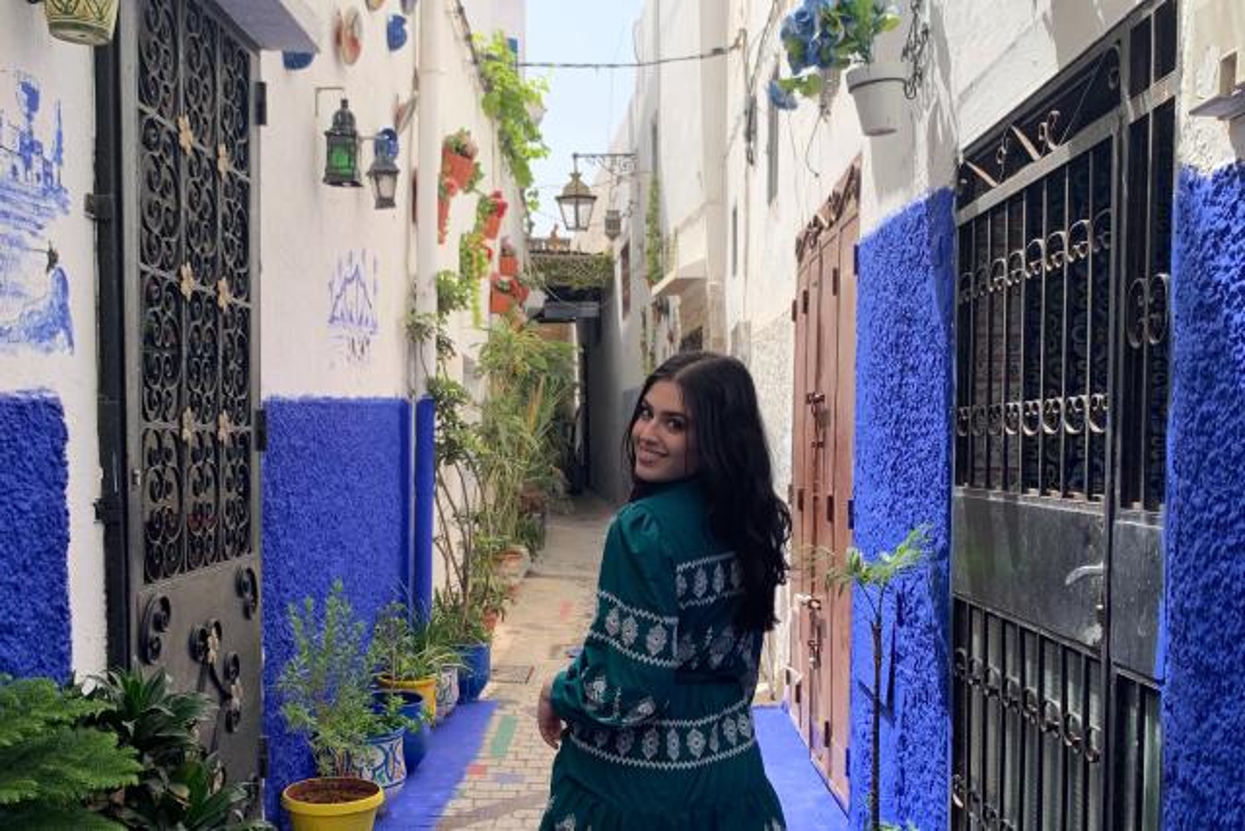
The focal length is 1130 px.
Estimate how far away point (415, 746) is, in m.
5.758
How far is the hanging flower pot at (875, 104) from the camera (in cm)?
378.5
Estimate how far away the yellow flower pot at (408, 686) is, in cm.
603.1
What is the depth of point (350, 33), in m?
5.393
